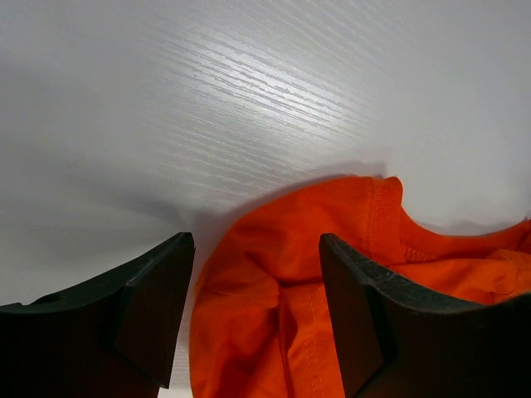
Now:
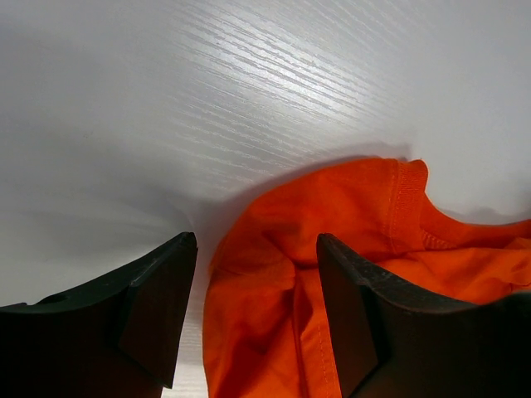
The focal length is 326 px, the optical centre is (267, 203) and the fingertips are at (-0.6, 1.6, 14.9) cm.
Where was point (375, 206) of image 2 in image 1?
[354, 223]
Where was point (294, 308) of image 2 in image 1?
[279, 325]
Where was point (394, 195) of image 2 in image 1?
[372, 211]
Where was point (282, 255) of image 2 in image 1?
[265, 274]
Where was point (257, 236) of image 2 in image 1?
[240, 256]
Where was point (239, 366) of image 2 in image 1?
[227, 387]
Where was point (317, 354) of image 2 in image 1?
[305, 371]
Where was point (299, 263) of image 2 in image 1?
[283, 281]
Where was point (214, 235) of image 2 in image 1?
[200, 255]
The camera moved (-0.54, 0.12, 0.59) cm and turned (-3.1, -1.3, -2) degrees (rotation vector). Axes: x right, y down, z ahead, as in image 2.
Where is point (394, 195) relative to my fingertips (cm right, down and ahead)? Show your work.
In image 1: (372, 211)
Lens distortion: small
Corrected for the turn = (372, 211) rotated by (3.1, 1.3, 2) degrees = (380, 197)
Shift in x = 380 − 394 = -14 px
Pixels from centre = 380 − 267 = 113 px
Depth = (focal length × move right − pixels from centre × move ahead) / shift = (326 × (-0.54) − 113 × 0.59) / (-14) = (-176.04 − 66.67) / (-14) = -242.71 / (-14) = 17.3 cm
Right of the camera = (x − centre x) × depth / focal length = (394 − 267) × 17.3 / 326 = 6.7 cm
Down from the camera = (y − centre y) × depth / focal length = (195 − 203) × 17.3 / 326 = -0.4 cm
Offset = (right, down, depth) − fingertips = (6.7, -0.4, 17.3) − (-0.6, 1.6, 14.9) = (7.3, -2.0, 2.4) cm
Between the fingers? no
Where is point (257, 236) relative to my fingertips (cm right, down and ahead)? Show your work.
In image 1: (240, 256)
Lens distortion: small
Corrected for the turn = (240, 256) rotated by (3.1, 1.3, 2) degrees = (246, 237)
Shift in x = 246 − 257 = -11 px
Pixels from centre = 246 − 267 = -21 px
Depth = (focal length × move right − pixels from centre × move ahead) / shift = (326 × (-0.54) − (-21) × 0.59) / (-11) = (-176.04 − (-12.39)) / (-11) = -163.65 / (-11) = 14.9 cm
Right of the camera = (x − centre x) × depth / focal length = (257 − 267) × 14.9 / 326 = -0.5 cm
Down from the camera = (y − centre y) × depth / focal length = (236 − 203) × 14.9 / 326 = 1.5 cm
Offset = (right, down, depth) − fingertips = (-0.5, 1.5, 14.9) − (-0.6, 1.6, 14.9) = (0.1, -0.1, 0.0) cm
Between the fingers? yes
